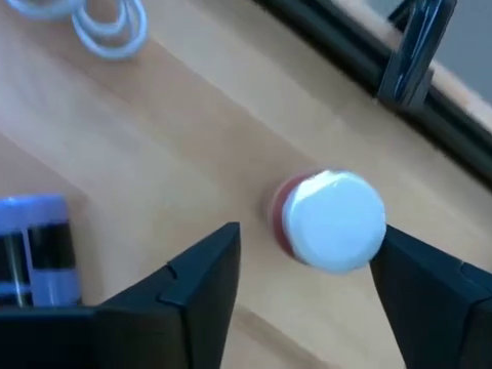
Fingertips to the purple bottle seen at column 23, row 226: how far, in mm? 123 millimeters
